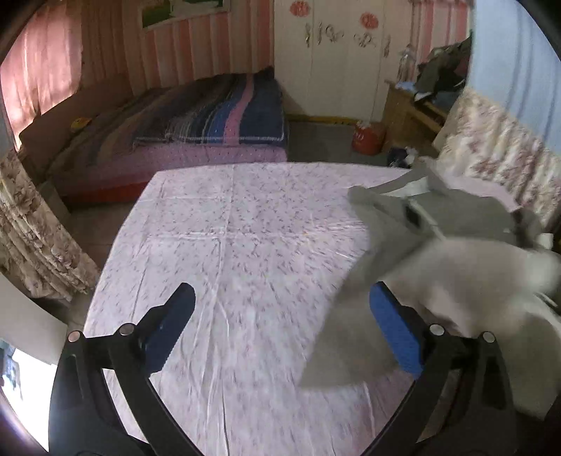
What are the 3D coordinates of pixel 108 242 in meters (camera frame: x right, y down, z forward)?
(-1.179, 0.123, 1.133)

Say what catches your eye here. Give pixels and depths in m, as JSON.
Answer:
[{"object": "striped blanket", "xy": [210, 115], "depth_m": 1.142}, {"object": "pink flowered tablecloth", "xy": [245, 246], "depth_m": 0.285}, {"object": "white wardrobe", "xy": [333, 59], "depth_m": 1.804}]

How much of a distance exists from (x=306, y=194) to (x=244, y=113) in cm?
103.4

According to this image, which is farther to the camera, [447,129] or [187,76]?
[187,76]

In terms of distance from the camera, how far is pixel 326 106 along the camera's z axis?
2.235 m

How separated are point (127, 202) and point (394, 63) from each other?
3.036m

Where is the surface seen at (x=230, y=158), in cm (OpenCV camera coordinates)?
(-28.4, -37.5, 115.8)

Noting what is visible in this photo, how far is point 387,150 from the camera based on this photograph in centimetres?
180.3

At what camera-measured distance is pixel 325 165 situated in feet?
1.374

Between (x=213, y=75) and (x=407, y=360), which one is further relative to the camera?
(x=213, y=75)

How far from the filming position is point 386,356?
0.181 meters

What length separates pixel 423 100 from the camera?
3.769ft

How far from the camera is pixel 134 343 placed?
0.058 m

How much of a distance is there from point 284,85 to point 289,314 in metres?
2.472

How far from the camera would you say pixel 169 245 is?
11.17 inches

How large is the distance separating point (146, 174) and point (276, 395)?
142.1cm

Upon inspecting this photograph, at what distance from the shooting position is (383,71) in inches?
71.87

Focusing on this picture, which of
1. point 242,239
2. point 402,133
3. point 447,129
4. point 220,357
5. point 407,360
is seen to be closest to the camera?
point 407,360
